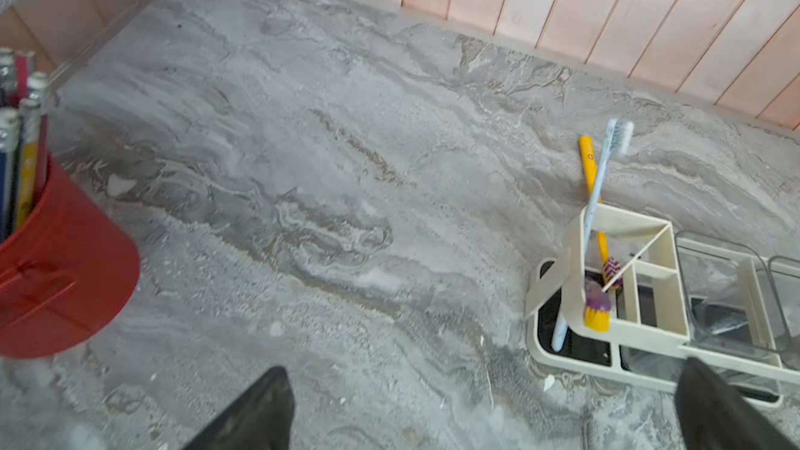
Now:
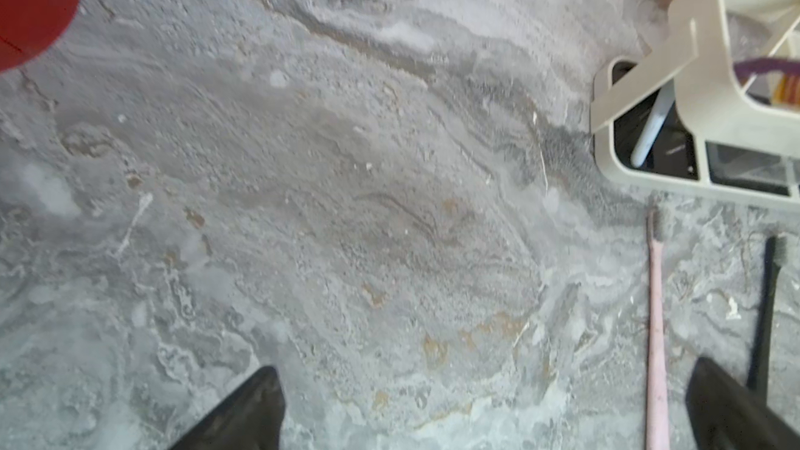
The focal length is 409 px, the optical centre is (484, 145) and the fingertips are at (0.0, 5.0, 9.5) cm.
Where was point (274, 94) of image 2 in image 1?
[272, 342]
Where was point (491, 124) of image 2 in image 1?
[445, 350]
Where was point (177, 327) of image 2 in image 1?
out of view
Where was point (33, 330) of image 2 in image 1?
out of view
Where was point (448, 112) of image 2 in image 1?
[410, 343]
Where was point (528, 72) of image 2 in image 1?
[477, 299]
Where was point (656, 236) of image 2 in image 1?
[589, 447]
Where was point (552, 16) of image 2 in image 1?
[495, 248]
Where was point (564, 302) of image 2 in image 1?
out of view
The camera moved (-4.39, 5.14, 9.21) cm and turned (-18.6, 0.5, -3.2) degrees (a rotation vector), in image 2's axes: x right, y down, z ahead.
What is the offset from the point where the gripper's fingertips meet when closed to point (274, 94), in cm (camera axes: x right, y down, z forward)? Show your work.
In image 1: (272, 342)
Lens distortion: small, but non-square pixels can throw off triangulation
Depth ~ 23.2 cm
Right of the camera = (x - centre x) * depth / focal length = (274 - 484) * 23.2 / 409 = -11.9 cm
Down from the camera = (y - centre y) * depth / focal length = (94 - 145) * 23.2 / 409 = -2.9 cm
Offset = (right, down, depth) - fingertips = (-11.9, -2.9, 23.2) - (0.0, 5.0, 9.5) = (-11.9, -7.9, 13.7) cm
If I closed now, would that point be between the fingertips? no
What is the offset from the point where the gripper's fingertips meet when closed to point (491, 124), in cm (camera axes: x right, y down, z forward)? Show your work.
In image 1: (445, 350)
Lens distortion: small, but non-square pixels can throw off triangulation
Depth ~ 26.2 cm
Right of the camera = (x - centre x) * depth / focal length = (491 - 484) * 26.2 / 409 = 0.4 cm
Down from the camera = (y - centre y) * depth / focal length = (124 - 145) * 26.2 / 409 = -1.3 cm
Offset = (right, down, depth) - fingertips = (0.4, -1.3, 26.2) - (0.0, 5.0, 9.5) = (0.4, -6.3, 16.7) cm
If I closed now, would that point be between the fingertips? no
